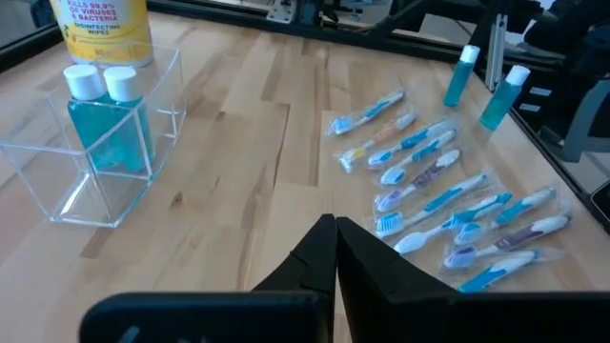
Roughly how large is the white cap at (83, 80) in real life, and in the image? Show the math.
Actual size ≈ 2.7 cm
Opposite edges: (78, 65), (90, 99)
Apparent size = √((90 − 78)² + (99 − 65)²) = 36 px
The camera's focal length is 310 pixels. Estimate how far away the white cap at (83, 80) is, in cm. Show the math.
Distance = focal length × actual size / apparent size = 310 × 2.7 / 36 = 23.2 cm
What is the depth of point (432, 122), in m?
0.456
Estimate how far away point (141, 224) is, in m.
0.254
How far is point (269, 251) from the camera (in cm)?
25.4
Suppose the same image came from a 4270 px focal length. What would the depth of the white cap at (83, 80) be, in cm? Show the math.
Distance = focal length × actual size / apparent size = 4270 × 2.7 / 36 = 320.2 cm
